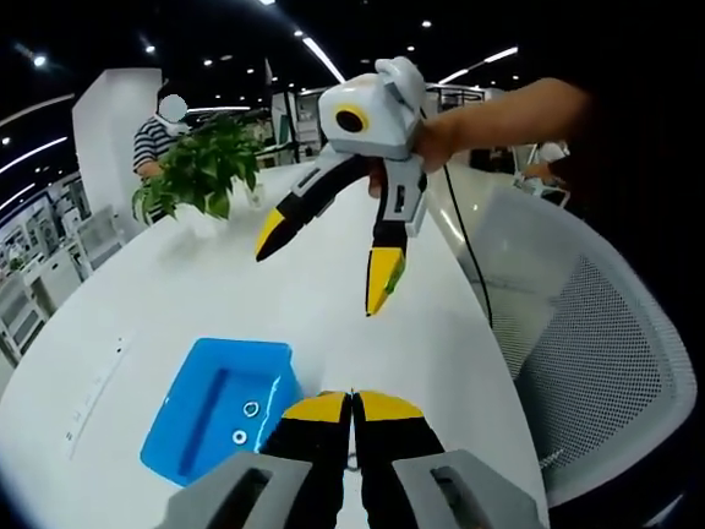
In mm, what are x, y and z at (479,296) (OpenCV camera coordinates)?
(202, 50, 376)

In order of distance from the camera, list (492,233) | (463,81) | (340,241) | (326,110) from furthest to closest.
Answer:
(463,81) → (340,241) → (492,233) → (326,110)

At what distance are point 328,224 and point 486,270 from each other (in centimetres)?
39.4

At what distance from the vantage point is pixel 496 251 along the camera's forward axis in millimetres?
369

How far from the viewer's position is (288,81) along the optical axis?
442.3 centimetres

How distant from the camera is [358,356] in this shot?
288 millimetres

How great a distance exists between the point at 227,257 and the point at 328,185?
1.364 feet

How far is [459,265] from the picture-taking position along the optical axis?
438 mm

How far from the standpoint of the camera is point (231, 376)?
0.27 metres

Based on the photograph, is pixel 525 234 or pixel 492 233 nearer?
pixel 525 234

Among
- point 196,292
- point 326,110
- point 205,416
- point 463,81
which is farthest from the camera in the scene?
point 463,81

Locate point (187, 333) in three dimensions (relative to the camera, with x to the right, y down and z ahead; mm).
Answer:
(-259, 106, 336)

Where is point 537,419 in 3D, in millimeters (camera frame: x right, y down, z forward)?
(199, 162, 184)

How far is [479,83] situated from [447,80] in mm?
789

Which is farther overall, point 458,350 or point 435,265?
point 435,265

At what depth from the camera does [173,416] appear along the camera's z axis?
178mm

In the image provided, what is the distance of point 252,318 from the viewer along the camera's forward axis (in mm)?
360

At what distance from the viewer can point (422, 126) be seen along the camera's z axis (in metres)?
0.21

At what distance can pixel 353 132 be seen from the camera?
184 mm

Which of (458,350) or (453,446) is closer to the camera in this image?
(453,446)

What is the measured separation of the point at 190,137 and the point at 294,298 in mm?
584

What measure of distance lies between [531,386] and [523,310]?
0.344ft

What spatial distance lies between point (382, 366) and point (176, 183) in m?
0.63
